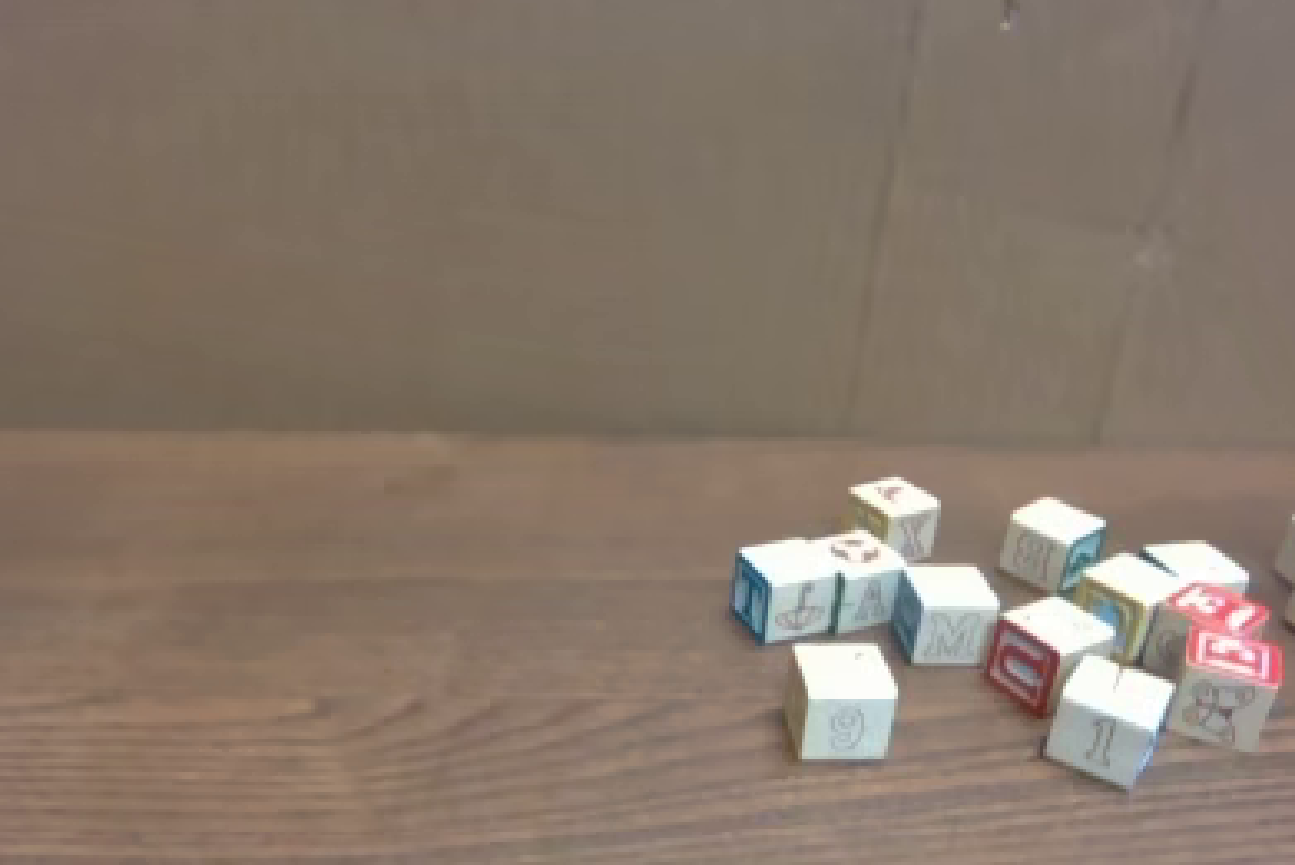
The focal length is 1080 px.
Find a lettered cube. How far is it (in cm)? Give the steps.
Position in the image: (1048, 634)
Endpoints: (1002, 687), (1077, 612)
Size in pixels = √((1077 - 1002)² + (687 - 612)²) = 106 px
Real size ≈ 3.9 cm
Depth = focal length × real size / size in pixels = 1080 × 3.9 / 106 = 39.7 cm
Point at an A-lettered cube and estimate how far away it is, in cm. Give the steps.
Position in the image: (1114, 700)
Endpoints: (1090, 773), (1126, 666)
Size in pixels = √((1126 - 1090)² + (773 - 666)²) = 113 px
Real size ≈ 3.8 cm
Depth = focal length × real size / size in pixels = 1080 × 3.8 / 113 = 36.3 cm
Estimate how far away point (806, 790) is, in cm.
36.2
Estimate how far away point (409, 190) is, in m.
0.550
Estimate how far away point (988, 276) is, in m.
0.575
